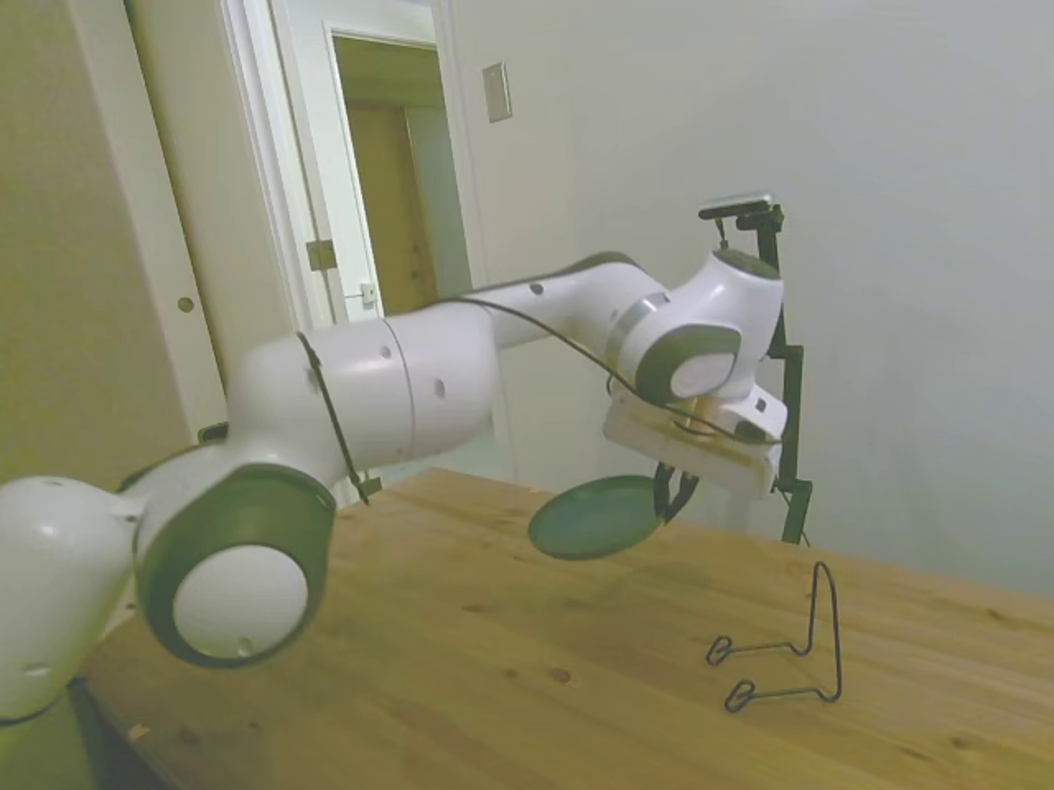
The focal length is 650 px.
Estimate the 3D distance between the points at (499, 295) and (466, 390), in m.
0.147
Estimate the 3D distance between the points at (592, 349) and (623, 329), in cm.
5.2
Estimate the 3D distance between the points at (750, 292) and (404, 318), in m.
0.305
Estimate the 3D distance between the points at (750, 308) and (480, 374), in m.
0.265
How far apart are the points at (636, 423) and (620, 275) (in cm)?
19.2
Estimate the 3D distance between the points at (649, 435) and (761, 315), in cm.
19.7
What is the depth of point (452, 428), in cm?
45.7
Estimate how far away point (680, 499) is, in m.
0.758
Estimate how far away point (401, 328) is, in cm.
44.9
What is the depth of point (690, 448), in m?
0.706
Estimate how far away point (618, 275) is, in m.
0.604
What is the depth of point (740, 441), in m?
0.660
